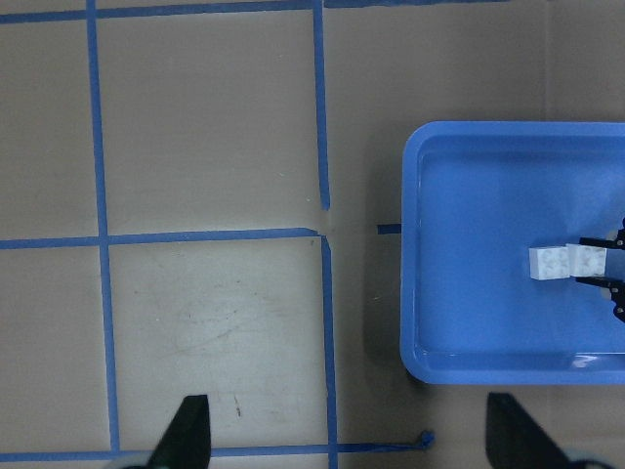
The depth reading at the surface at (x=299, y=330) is 49.3cm.
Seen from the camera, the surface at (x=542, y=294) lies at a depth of 48.7cm.
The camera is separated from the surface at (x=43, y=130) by 48.6cm.
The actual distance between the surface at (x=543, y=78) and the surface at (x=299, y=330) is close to 37.4cm.
